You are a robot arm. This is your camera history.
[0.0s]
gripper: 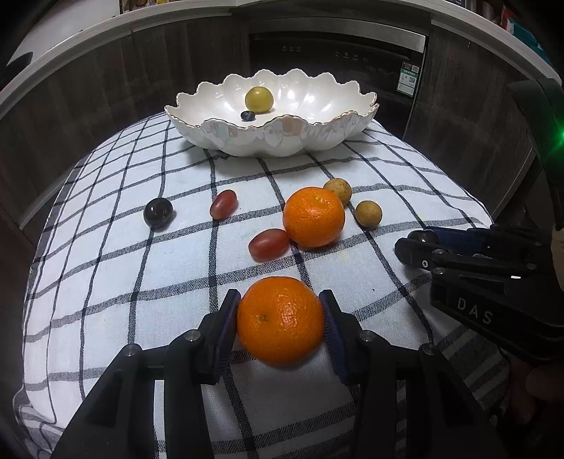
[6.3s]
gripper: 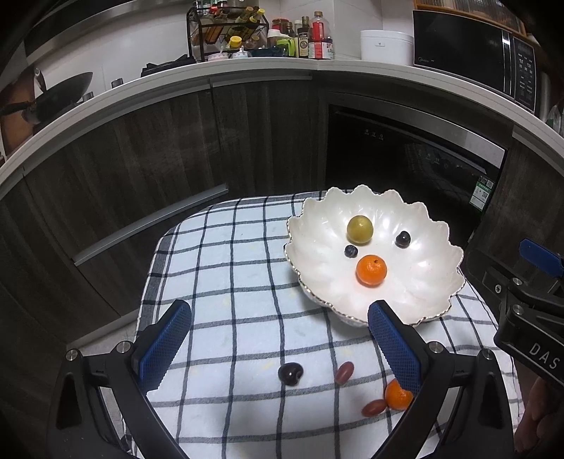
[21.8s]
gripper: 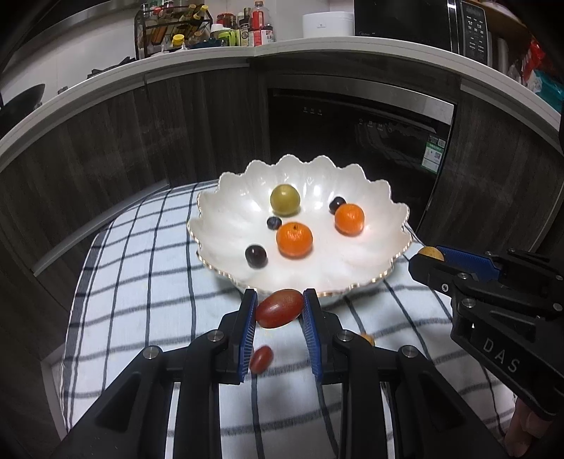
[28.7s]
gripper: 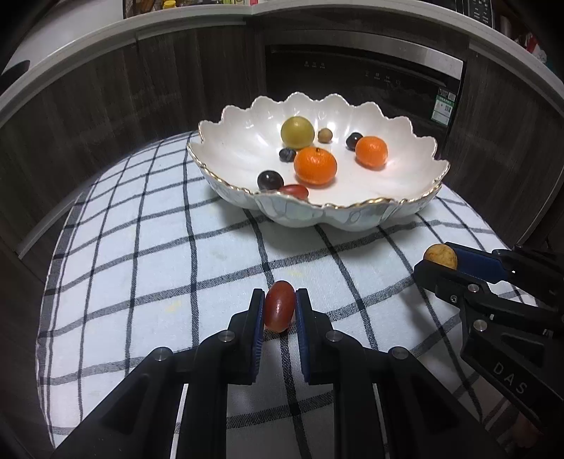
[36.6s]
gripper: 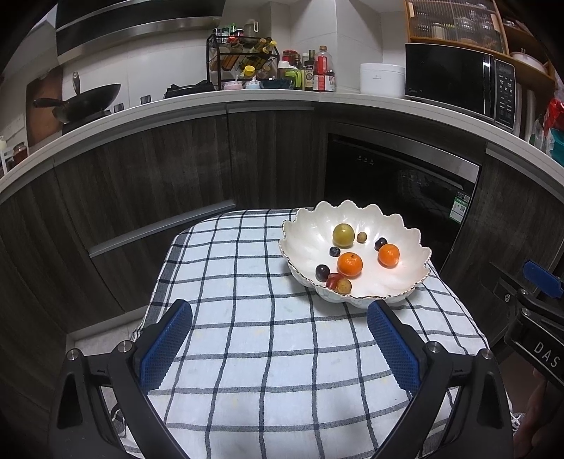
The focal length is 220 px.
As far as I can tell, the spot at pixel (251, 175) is 77.2 cm from the camera.
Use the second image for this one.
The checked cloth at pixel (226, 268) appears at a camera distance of 35.1 cm.
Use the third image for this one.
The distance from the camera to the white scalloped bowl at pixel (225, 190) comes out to 33.4 cm.
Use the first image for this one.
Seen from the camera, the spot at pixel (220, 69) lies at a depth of 59.1 cm.
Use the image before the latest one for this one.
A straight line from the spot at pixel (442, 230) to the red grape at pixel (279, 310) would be 20.4 cm long.
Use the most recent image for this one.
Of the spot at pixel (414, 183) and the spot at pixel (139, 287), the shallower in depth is the spot at pixel (414, 183).
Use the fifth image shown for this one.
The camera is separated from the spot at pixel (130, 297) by 71.2 cm.
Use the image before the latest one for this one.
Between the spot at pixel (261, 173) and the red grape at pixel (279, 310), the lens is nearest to the red grape at pixel (279, 310).
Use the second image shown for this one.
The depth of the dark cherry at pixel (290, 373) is 20.8 cm.
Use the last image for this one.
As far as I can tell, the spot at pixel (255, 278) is 39.4 cm from the camera.
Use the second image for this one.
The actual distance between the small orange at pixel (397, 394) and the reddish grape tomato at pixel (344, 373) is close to 7.1 cm.
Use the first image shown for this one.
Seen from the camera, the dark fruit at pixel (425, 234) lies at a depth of 14.1 cm.
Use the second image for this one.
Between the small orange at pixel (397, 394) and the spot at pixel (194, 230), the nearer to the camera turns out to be the small orange at pixel (397, 394).
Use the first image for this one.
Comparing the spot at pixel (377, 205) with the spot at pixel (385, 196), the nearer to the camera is the spot at pixel (377, 205).
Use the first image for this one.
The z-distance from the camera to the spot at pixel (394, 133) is 47.3 cm.
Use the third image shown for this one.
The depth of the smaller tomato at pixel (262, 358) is 18.4 cm.
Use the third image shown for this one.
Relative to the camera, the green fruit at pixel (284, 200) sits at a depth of 33.0 cm.
